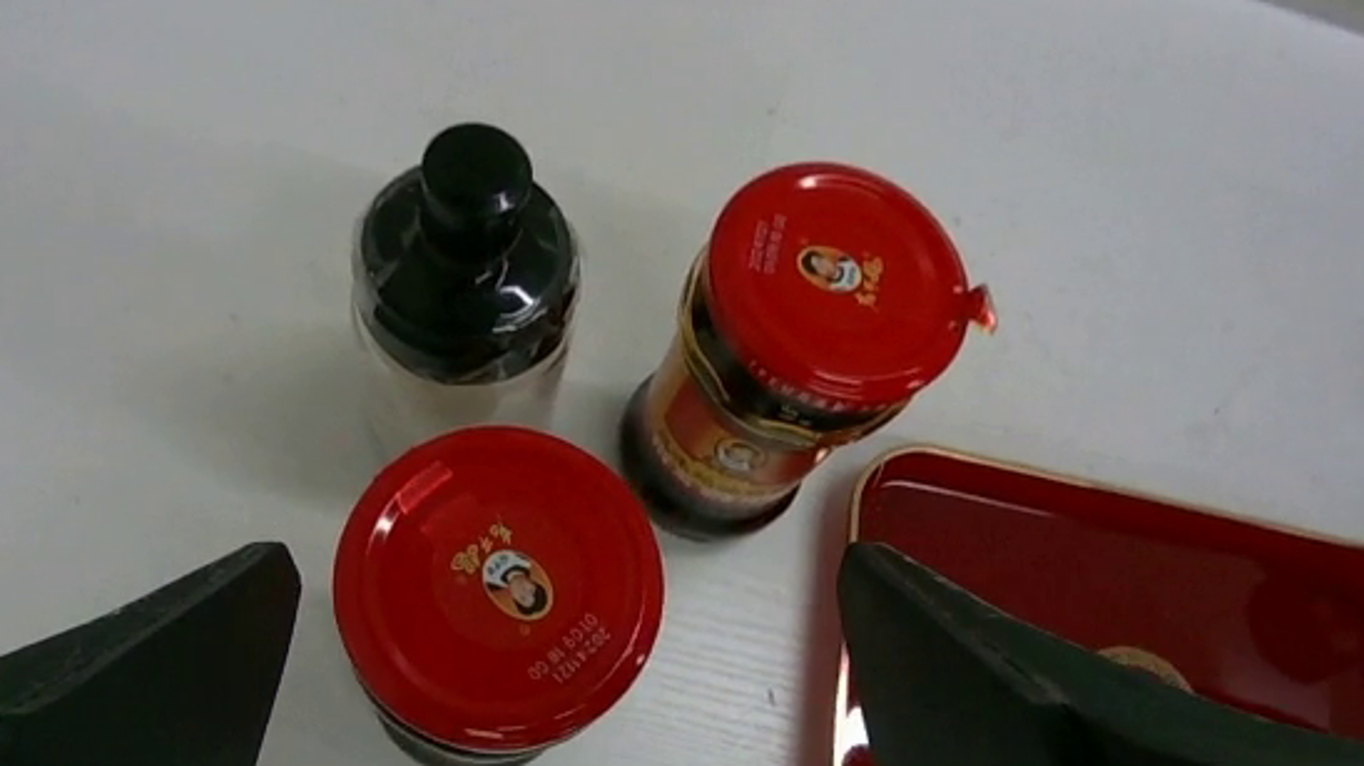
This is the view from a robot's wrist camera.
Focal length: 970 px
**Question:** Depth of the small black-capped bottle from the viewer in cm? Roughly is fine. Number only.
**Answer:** 23

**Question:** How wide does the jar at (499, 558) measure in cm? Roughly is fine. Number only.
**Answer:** 7

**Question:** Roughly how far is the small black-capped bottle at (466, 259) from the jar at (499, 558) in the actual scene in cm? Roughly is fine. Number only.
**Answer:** 7

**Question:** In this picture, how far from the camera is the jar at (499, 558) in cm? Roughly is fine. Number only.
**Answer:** 20

